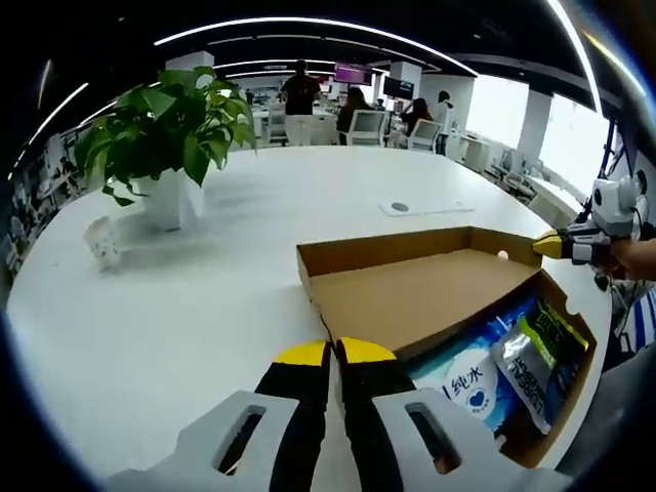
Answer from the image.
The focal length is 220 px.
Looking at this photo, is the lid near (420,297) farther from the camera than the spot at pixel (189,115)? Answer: No
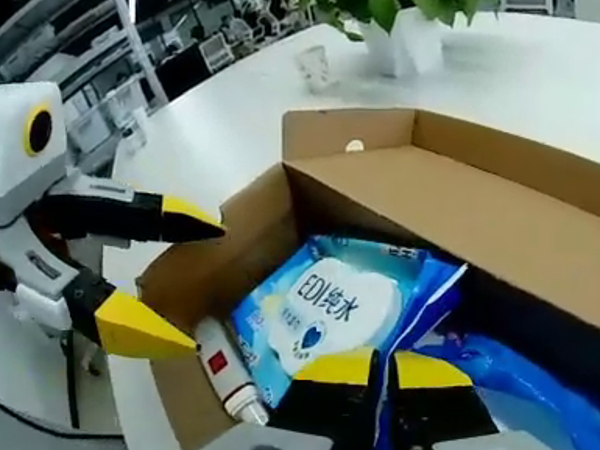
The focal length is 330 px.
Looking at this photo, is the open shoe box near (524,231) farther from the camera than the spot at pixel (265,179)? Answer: No
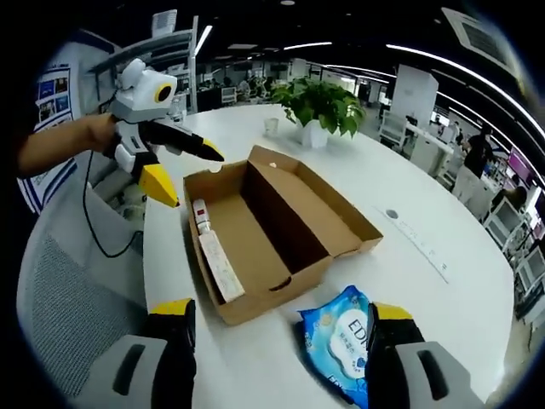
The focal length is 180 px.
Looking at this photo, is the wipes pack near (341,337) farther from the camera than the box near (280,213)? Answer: No
